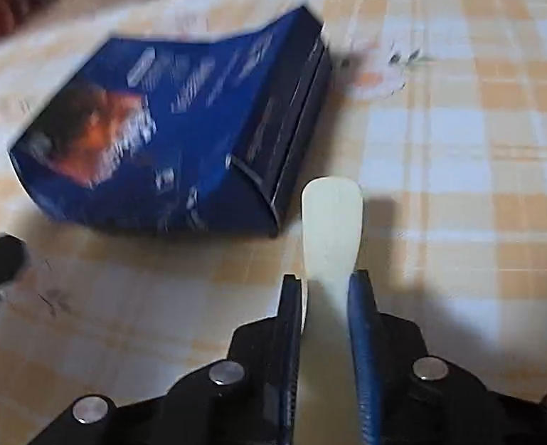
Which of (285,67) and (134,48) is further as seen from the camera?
(134,48)

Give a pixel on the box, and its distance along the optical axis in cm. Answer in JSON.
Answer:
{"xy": [174, 138], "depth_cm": 20.3}

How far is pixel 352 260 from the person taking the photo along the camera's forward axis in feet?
0.44

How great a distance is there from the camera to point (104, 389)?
15.1 centimetres

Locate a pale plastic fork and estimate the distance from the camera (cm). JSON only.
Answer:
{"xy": [332, 238], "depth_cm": 14.1}

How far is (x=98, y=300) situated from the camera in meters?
0.18

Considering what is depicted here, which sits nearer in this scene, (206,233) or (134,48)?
(206,233)

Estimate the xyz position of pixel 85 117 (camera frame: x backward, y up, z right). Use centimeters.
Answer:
(-21.1, 5.2, -10.0)

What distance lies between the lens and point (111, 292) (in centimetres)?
17.9

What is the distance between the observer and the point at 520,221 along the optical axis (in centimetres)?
15.0

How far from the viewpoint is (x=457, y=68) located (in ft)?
0.71

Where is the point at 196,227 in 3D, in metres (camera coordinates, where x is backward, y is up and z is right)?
(-0.173, -0.002, -0.031)

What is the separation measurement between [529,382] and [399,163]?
108mm

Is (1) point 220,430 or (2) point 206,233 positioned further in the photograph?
(2) point 206,233

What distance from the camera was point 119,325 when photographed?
0.550 feet

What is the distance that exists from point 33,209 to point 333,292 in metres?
0.19

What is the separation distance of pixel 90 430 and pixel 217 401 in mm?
25

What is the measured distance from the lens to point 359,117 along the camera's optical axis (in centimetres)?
20.9

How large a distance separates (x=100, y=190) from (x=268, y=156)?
3.25 inches
